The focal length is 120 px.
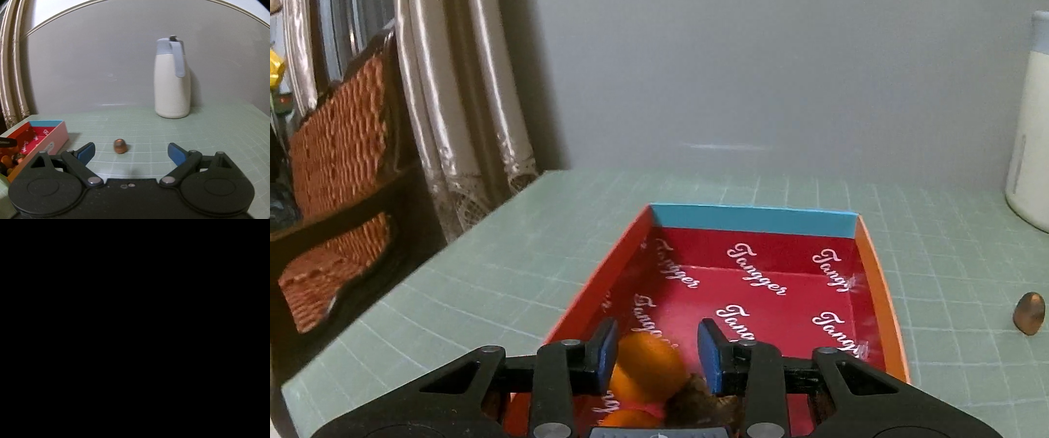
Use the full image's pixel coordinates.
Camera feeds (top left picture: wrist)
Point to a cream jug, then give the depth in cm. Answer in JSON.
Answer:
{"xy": [172, 87], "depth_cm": 36.9}

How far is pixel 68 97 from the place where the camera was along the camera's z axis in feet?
1.908

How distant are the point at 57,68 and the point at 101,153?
0.527 m

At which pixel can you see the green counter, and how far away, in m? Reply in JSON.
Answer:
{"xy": [211, 131], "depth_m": 0.308}

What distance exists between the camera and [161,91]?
0.395 meters

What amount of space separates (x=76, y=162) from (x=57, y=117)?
1.782ft

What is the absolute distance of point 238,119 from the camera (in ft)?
1.110

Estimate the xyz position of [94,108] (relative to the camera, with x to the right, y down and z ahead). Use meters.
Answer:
(-0.180, -0.027, 0.581)

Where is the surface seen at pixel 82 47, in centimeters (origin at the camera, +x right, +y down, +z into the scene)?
(-22.9, -30.8, 48.7)

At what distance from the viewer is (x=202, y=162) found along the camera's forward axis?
0.078m

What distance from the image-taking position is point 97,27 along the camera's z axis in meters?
0.447

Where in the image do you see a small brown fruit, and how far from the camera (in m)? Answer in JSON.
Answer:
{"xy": [120, 146], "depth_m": 0.263}

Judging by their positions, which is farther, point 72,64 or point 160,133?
point 72,64

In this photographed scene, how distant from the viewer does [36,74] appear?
1.845ft

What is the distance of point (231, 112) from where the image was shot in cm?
40.0

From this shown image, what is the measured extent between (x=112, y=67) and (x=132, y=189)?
1.699 ft

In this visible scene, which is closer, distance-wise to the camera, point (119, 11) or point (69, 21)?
point (119, 11)

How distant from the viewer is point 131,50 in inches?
18.46

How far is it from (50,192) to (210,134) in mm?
357
